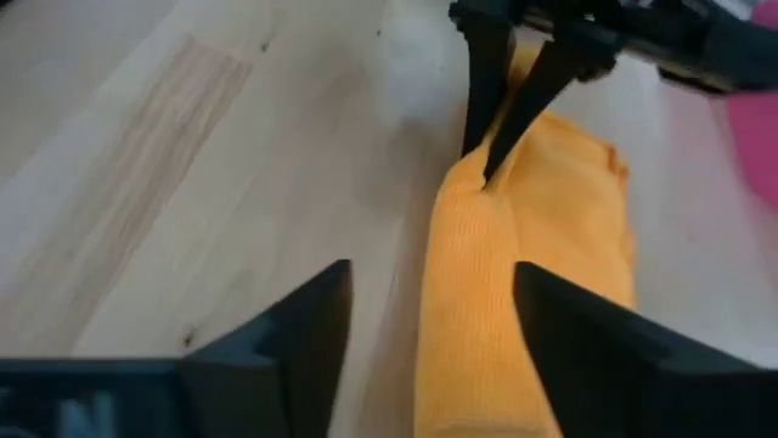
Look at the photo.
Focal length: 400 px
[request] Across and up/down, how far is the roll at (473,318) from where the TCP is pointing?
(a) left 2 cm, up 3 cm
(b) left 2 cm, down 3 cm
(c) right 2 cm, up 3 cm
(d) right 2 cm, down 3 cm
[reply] d
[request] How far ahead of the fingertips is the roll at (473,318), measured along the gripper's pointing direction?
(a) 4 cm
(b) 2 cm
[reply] a
